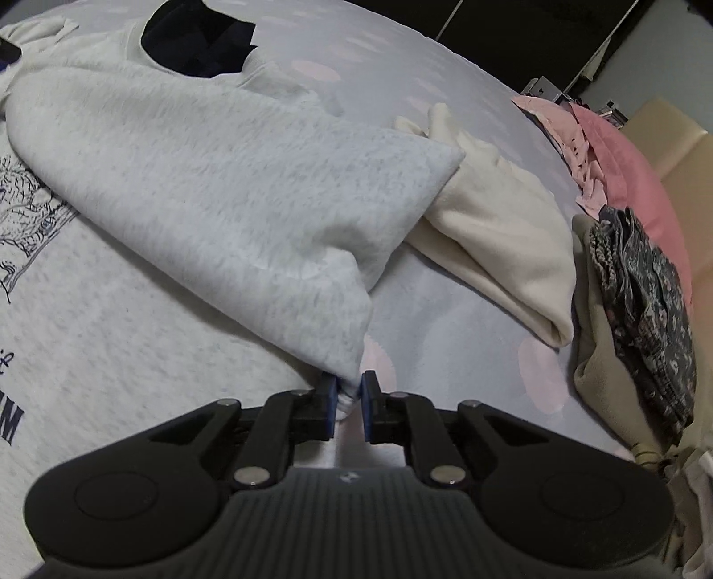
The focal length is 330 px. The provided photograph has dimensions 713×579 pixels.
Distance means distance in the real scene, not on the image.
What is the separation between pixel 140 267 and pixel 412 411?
151 mm

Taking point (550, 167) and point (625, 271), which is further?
point (550, 167)

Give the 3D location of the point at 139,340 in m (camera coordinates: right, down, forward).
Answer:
(-0.100, 0.019, 0.135)

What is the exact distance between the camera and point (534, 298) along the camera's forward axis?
24.7cm

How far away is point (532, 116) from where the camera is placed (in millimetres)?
776

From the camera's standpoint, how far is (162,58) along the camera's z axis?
0.745ft

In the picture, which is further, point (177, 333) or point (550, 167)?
point (550, 167)

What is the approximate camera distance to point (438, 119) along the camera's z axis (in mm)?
284

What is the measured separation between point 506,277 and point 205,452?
0.808 ft

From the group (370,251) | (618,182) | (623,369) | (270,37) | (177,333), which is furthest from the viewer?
(618,182)

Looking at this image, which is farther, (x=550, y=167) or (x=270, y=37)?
(x=550, y=167)

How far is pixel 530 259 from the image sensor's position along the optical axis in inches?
9.68

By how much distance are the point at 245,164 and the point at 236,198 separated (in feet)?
0.09

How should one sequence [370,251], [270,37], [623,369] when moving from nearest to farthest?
[370,251]
[623,369]
[270,37]

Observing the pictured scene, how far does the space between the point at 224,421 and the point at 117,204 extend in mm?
138

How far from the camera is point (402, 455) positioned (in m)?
0.17

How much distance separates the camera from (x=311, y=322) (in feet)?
0.45

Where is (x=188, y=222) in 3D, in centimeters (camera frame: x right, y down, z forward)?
(-8.1, -3.9, 15.0)

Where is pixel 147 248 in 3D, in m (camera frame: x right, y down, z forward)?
(-0.100, -0.026, 0.142)

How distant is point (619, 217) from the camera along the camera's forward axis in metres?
0.29

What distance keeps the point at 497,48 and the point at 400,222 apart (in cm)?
200.4

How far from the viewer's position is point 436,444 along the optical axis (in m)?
0.07

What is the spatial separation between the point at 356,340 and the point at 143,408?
0.334ft
